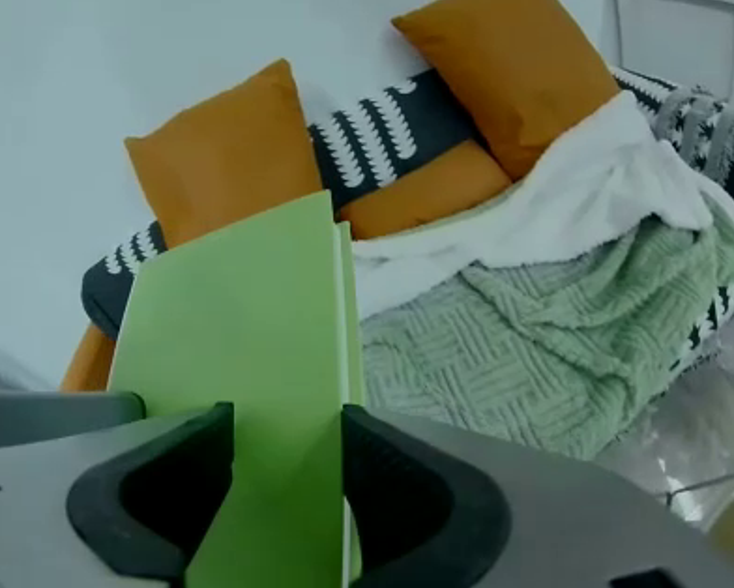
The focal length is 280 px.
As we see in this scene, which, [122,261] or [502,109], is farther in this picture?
[122,261]

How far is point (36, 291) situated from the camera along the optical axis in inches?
20.60

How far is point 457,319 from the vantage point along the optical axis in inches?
17.97

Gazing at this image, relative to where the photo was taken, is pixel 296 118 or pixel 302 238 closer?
pixel 302 238

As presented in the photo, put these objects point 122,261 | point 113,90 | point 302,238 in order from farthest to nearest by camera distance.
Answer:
1. point 122,261
2. point 113,90
3. point 302,238

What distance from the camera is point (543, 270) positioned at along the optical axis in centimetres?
44.8

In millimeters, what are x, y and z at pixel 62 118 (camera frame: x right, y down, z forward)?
(-647, -395, 317)

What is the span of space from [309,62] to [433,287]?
519 mm

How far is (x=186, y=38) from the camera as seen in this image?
0.350 metres

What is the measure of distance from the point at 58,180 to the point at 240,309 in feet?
2.564

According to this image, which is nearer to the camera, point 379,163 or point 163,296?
point 163,296

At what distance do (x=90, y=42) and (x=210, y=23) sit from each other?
266 millimetres

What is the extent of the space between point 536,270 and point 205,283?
0.485 metres

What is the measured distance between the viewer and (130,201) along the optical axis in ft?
1.666

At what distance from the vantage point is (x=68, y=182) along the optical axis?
0.406 metres

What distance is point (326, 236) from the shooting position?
0.128 metres

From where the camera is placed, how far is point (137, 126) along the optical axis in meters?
0.415

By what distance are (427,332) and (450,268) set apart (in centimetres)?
12.1

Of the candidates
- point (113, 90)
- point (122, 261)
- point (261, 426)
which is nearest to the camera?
point (261, 426)

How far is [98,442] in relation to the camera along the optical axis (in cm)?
5.0

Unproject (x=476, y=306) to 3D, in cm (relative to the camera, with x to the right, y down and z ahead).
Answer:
(17.4, 2.0, 45.8)

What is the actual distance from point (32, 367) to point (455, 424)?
1.633 m

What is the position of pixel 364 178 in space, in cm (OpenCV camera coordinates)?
(0.2, -25.5, 60.6)
